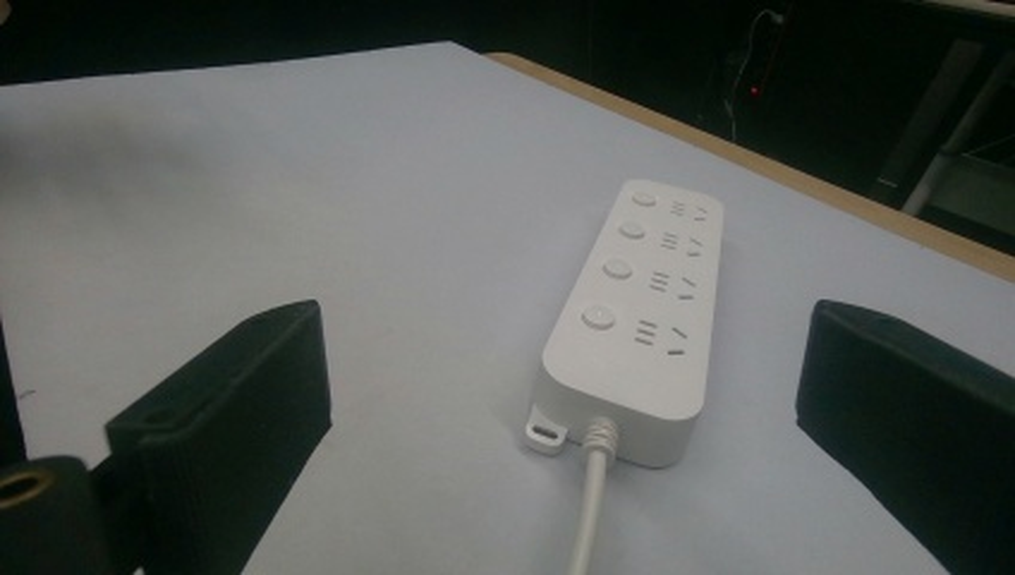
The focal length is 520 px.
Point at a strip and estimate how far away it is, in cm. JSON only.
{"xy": [635, 317], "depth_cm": 23.5}
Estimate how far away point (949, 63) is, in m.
1.32
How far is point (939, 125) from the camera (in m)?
1.38
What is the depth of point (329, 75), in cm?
54.8
